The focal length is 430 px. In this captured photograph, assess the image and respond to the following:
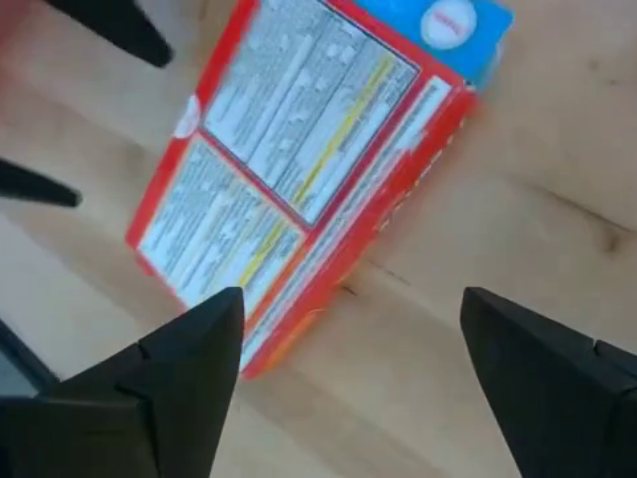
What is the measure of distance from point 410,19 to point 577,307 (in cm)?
8.7

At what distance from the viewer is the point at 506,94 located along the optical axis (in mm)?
115

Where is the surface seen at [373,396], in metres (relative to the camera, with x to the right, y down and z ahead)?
(0.018, 0.053, 0.144)

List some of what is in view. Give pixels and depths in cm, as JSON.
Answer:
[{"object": "box", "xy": [297, 158], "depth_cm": 12.7}]

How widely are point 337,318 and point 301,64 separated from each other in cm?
8.2

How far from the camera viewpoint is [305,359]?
6.14 inches

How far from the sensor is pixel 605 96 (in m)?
0.104

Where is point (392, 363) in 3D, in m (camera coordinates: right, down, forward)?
(0.024, 0.040, 0.140)

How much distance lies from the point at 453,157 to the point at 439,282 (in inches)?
1.45

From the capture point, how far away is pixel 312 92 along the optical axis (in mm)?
123

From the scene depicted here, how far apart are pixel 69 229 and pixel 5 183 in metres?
0.102

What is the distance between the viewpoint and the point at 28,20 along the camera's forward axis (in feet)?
0.706

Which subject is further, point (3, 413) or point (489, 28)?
point (489, 28)

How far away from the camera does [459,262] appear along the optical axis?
126 millimetres

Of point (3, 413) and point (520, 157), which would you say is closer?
point (3, 413)

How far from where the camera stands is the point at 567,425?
0.230 ft

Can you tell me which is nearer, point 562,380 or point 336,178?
point 562,380

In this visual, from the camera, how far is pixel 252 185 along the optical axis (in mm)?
136
